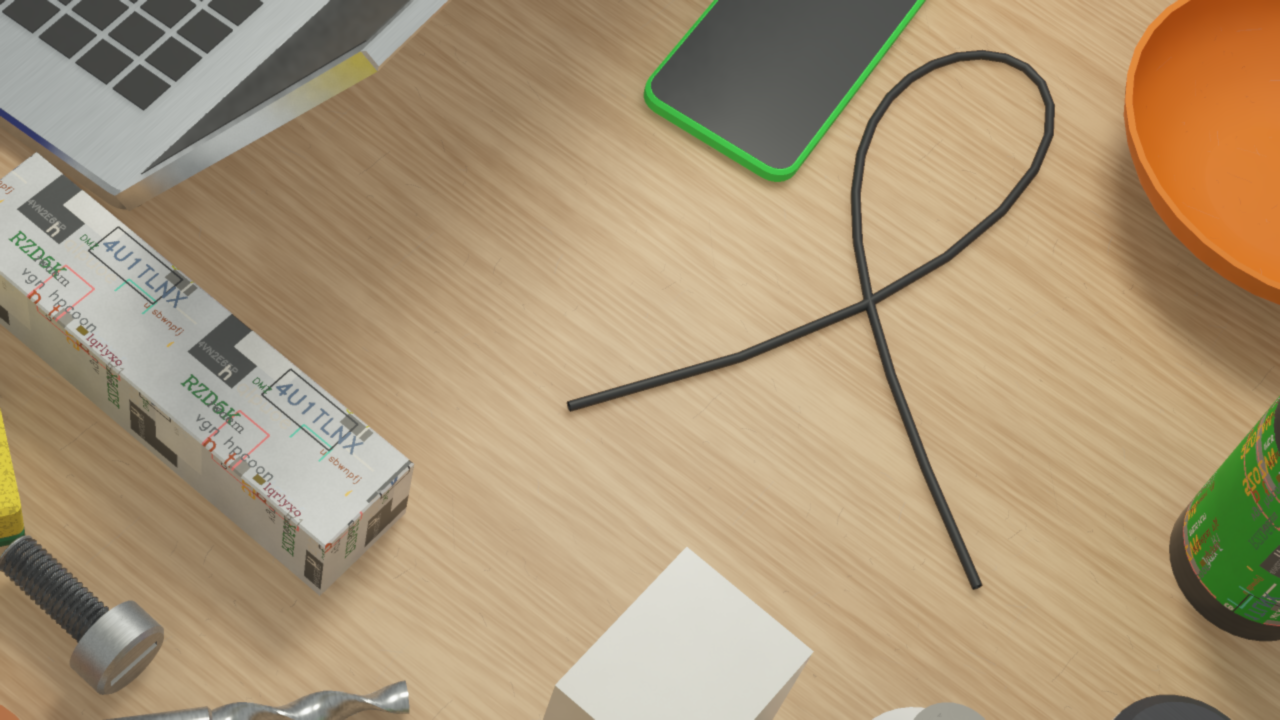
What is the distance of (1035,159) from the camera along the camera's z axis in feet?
3.089

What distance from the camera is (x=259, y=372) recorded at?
0.783m

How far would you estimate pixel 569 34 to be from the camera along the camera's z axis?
3.077 ft

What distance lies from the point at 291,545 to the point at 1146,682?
322 millimetres

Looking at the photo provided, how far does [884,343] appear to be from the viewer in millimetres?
879

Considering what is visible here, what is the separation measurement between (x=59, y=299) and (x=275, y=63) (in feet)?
0.406

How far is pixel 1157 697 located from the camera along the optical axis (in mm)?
676

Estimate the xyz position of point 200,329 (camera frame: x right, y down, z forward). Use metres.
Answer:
(-0.157, -0.011, 0.788)

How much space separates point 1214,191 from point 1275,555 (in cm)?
21.2

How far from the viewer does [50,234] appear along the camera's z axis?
2.617 ft

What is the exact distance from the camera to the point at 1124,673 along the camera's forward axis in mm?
827

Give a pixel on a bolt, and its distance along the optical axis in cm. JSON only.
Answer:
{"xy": [86, 618], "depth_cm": 74.6}

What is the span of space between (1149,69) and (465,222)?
0.304m

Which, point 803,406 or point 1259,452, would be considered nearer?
point 1259,452

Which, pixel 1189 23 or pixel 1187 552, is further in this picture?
pixel 1189 23

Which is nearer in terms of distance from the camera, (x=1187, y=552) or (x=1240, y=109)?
(x=1187, y=552)

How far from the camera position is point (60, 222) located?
2.628 feet

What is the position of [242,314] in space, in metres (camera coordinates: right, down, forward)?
(-0.152, -0.017, 0.841)
